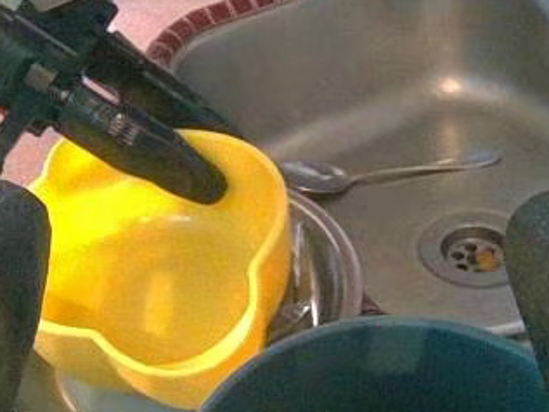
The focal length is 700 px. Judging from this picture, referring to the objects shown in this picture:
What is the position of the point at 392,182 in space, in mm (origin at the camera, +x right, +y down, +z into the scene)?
(100, -20, 605)

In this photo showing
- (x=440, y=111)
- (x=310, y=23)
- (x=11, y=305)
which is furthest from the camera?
(x=440, y=111)

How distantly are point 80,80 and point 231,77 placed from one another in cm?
33.0

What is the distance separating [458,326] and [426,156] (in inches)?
19.24

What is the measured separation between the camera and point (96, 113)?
251mm

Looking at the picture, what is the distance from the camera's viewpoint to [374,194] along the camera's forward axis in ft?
1.954

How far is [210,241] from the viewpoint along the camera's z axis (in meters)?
0.291

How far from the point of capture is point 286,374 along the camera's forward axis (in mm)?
156

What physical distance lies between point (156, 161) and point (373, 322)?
0.442 ft

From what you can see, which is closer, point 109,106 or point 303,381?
point 303,381

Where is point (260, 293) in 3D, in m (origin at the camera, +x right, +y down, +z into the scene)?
(-0.005, 0.028, 0.225)

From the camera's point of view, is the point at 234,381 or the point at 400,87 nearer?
the point at 234,381

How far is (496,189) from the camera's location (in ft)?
1.897

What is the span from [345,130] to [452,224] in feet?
0.445

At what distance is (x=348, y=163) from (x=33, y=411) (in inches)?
16.49

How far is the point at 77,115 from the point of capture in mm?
249

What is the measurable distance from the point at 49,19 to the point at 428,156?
44.1 centimetres

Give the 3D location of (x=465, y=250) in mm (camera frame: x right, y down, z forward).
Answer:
(142, 33, 536)

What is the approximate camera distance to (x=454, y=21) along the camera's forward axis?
0.620 meters

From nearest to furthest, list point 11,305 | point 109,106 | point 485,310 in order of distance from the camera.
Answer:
point 11,305 < point 109,106 < point 485,310

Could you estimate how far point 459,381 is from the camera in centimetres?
15.8

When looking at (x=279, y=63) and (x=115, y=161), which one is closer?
(x=115, y=161)

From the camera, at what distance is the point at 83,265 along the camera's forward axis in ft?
0.927
